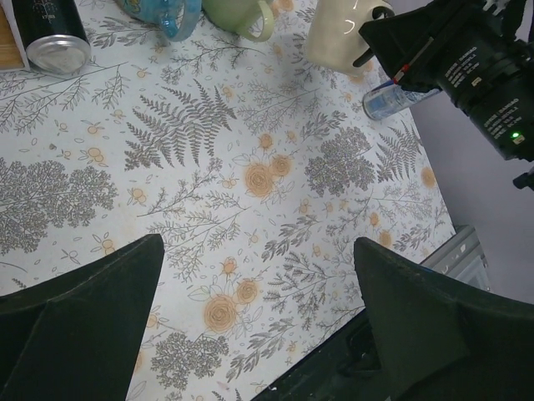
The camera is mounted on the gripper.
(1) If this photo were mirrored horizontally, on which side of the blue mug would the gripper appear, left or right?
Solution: Left
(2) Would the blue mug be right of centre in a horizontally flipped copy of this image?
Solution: Yes
